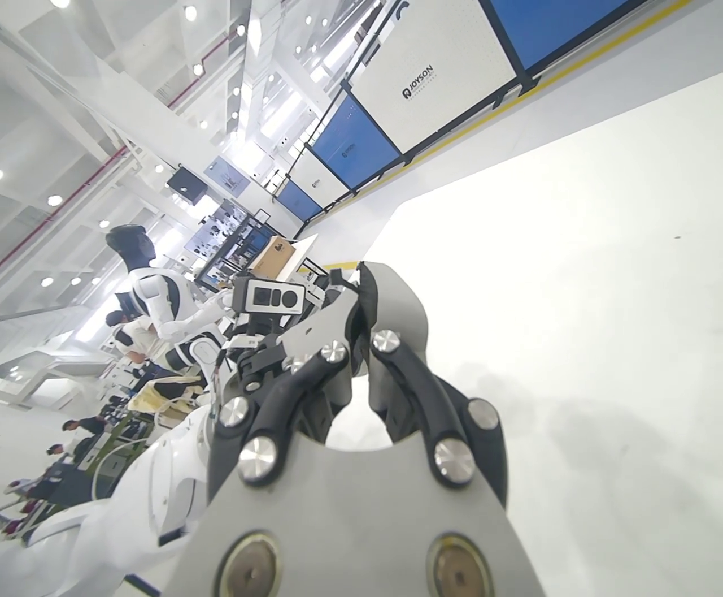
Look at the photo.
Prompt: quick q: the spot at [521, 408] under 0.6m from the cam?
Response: yes

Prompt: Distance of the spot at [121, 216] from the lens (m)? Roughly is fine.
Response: The depth is 4.45m.

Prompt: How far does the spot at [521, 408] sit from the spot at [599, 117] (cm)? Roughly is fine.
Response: I'd say 166cm.

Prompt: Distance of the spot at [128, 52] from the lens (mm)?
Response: Maybe 3496mm.

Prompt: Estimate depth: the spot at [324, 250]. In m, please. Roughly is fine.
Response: I'd estimate 3.36m.

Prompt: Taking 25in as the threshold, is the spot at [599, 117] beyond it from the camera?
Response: yes

